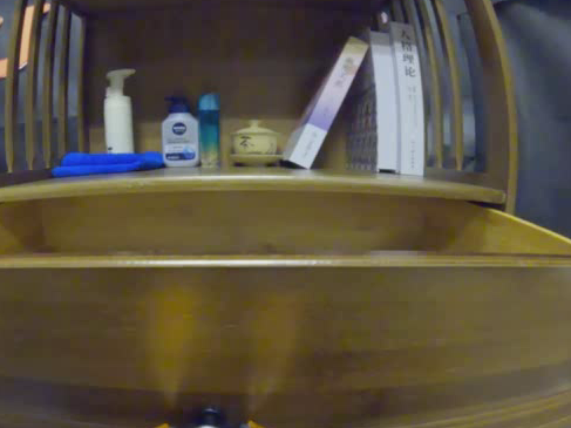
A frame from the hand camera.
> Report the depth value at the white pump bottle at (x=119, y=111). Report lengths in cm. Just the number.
53.1
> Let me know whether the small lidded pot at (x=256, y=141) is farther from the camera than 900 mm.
Nope
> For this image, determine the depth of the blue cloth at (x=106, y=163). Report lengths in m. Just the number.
0.482
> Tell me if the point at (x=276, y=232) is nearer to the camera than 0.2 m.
Nope
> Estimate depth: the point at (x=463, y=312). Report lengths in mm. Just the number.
136
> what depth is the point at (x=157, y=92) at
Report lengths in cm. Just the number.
60.6
